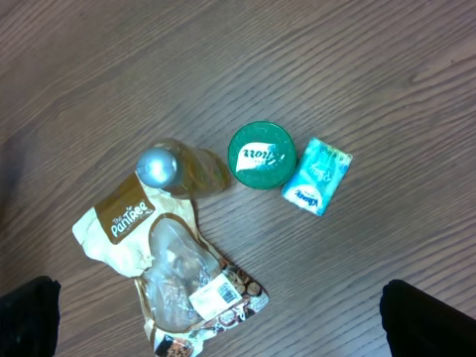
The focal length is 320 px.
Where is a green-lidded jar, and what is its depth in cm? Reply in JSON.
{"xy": [263, 155], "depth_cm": 29.9}
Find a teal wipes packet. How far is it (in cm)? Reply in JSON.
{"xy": [308, 189], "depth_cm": 35.2}
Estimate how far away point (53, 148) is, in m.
0.440
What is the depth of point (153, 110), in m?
0.414
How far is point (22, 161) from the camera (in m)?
0.449
